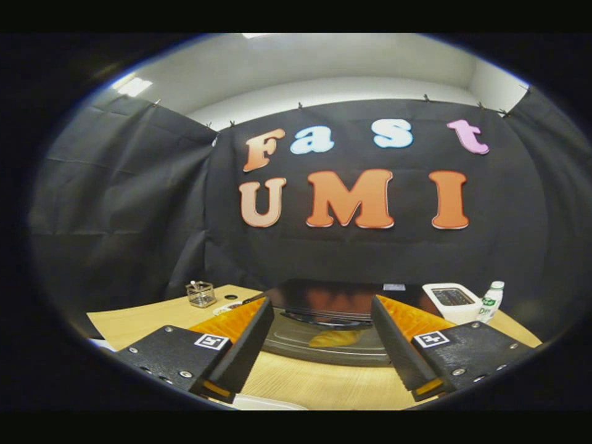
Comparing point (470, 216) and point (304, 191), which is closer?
point (470, 216)

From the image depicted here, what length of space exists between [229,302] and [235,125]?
1.17 m

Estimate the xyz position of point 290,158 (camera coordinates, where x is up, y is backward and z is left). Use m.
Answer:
(0.352, -0.938, 0.035)

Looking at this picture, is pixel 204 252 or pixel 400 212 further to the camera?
pixel 204 252

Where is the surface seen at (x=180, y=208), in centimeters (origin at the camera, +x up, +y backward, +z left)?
(8.8, -96.8, 63.2)

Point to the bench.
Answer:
(317, 385)

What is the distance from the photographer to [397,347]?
7.5 cm

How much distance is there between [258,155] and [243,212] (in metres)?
0.36

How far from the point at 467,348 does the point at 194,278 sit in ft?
3.90

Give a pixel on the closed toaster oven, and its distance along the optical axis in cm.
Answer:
(325, 320), 27.5 cm

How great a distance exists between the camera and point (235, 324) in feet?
0.34

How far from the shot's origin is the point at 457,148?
1.995ft

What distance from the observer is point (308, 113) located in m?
0.93

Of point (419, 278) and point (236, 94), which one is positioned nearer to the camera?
point (419, 278)

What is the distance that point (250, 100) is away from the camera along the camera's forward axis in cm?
172.9

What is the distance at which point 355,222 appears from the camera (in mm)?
784

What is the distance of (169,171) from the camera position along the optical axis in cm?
88.2

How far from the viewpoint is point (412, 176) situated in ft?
2.28

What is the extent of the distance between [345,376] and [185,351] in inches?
13.32
